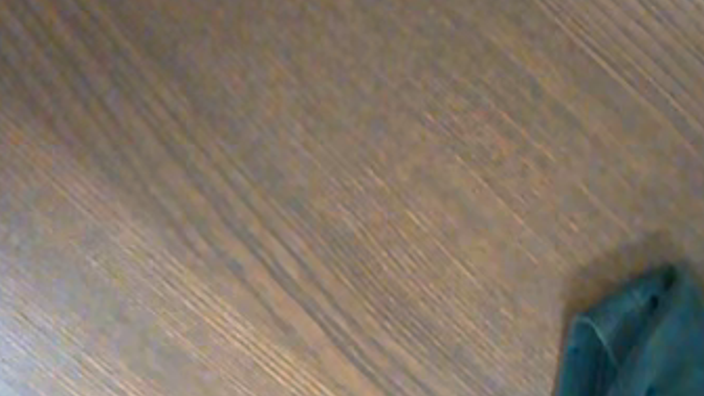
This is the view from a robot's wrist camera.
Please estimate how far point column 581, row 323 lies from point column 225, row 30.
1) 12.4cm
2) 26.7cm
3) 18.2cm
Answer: 3
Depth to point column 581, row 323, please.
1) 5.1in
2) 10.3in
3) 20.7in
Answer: 2
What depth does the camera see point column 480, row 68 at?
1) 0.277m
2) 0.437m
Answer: 1
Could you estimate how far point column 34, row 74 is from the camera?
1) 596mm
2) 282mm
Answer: 2
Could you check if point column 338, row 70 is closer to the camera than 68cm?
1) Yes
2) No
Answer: 1
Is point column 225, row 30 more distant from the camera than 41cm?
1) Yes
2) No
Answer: 2
